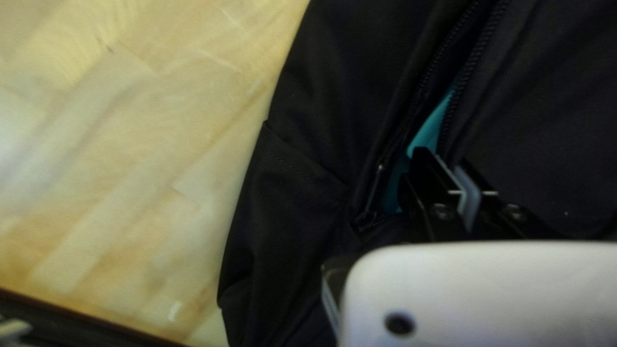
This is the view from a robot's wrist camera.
The range from the camera to the spot at pixel (x=588, y=267) is 79 millimeters.
The 3D distance between the spot at pixel (x=192, y=171) and the spot at pixel (x=44, y=201) comes to 90 millimeters.
Of the spot at pixel (x=192, y=171) and the spot at pixel (x=18, y=136), the more distant from the viewpoint is the spot at pixel (x=192, y=171).
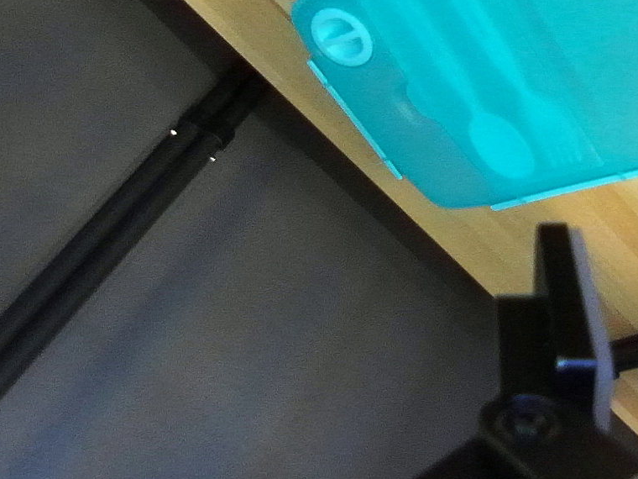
The range from the camera to the spot at pixel (x=290, y=428) is 799 millimeters.
The 3D distance between the spot at pixel (x=8, y=358) and the spot at pixel (x=180, y=2) comes to 345 millimeters.
Of the spot at pixel (x=210, y=465) and the spot at pixel (x=637, y=430), the more distant from the viewpoint is the spot at pixel (x=637, y=430).
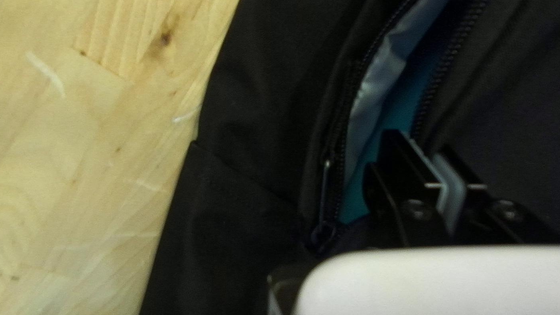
The range from the camera to the spot at pixel (x=432, y=253) is 95 millimeters.
The 3D distance between the spot at pixel (x=387, y=208) and the spot at pixel (x=432, y=253) comes to 36 millimeters.
Of the spot at pixel (x=448, y=158) and the spot at pixel (x=272, y=87), the more distant from the viewpoint is the spot at pixel (x=272, y=87).
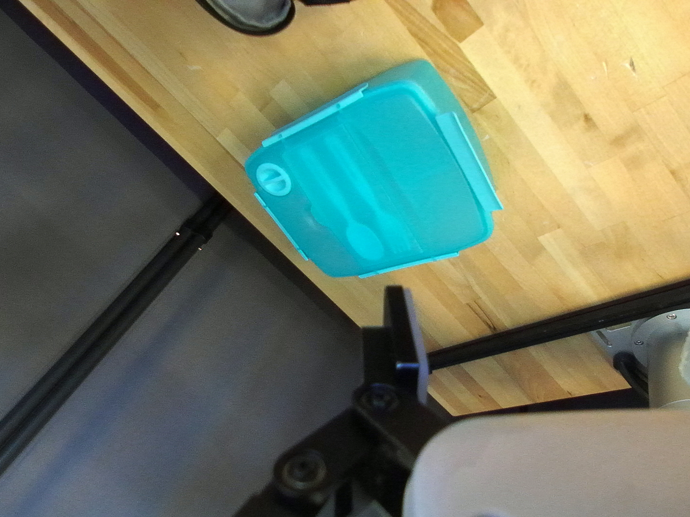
The range from the camera to the spot at pixel (x=586, y=36) is 416 millimeters.
The 3D distance between the spot at pixel (x=586, y=36) and the spot at pixel (x=7, y=375) comes to 716 millimeters.
Of the spot at pixel (x=7, y=375) and the spot at pixel (x=364, y=124), the more distant from the viewpoint is the spot at pixel (x=7, y=375).
